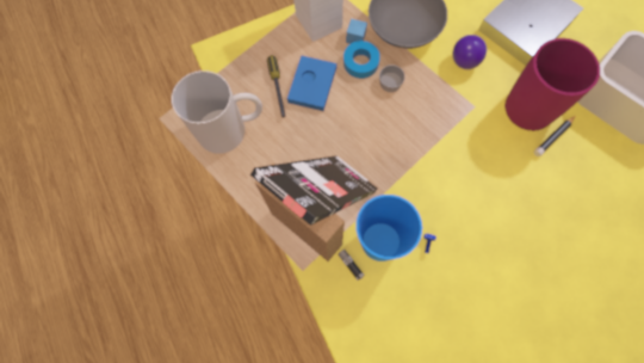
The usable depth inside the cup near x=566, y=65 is 11 centimetres.
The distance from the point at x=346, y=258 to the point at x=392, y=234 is 8 centimetres.
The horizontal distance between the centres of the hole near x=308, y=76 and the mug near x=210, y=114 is 17 centimetres.
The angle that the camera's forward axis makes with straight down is 20 deg.
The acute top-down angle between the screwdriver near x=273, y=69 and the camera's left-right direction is 78 deg.
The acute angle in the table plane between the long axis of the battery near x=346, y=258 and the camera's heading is 32 deg.
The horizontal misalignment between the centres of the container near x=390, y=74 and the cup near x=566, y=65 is 24 centimetres.
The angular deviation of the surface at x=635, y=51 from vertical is 0 deg.
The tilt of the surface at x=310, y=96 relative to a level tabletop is 1 deg.
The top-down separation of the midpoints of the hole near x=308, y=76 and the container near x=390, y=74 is 14 centimetres.
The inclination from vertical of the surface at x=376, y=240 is 90 deg.
